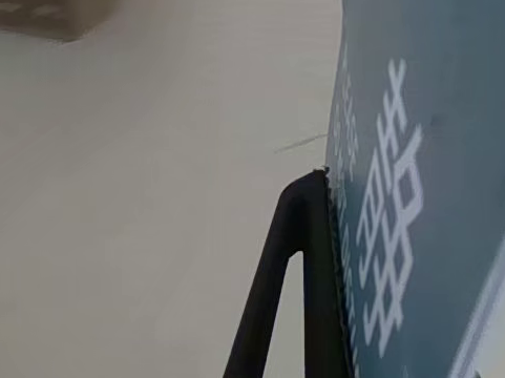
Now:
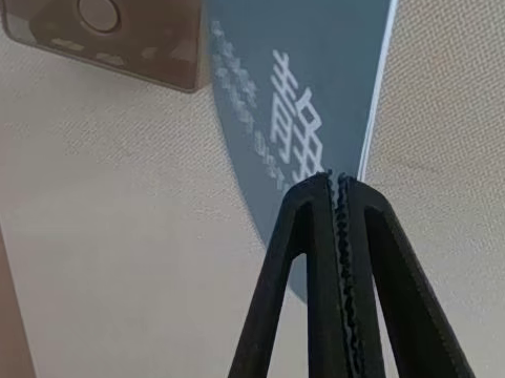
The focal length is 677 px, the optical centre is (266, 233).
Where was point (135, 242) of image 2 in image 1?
[40, 276]
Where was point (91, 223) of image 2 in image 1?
out of view
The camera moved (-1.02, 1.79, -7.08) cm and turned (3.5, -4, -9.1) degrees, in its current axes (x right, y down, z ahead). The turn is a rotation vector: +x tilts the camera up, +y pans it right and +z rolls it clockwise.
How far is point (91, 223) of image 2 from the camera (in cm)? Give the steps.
In image 1: out of view, so can't triangulate
Depth by eye: about 37.6 cm
